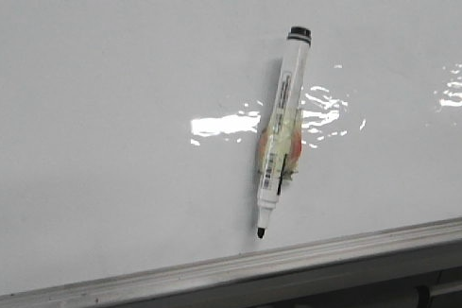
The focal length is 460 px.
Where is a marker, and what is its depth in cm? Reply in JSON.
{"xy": [280, 141], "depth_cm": 29.4}
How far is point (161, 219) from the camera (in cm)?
30.5
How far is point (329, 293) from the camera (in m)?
0.41
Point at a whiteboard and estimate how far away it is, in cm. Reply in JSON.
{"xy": [127, 109], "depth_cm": 29.5}
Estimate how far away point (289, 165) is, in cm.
30.7
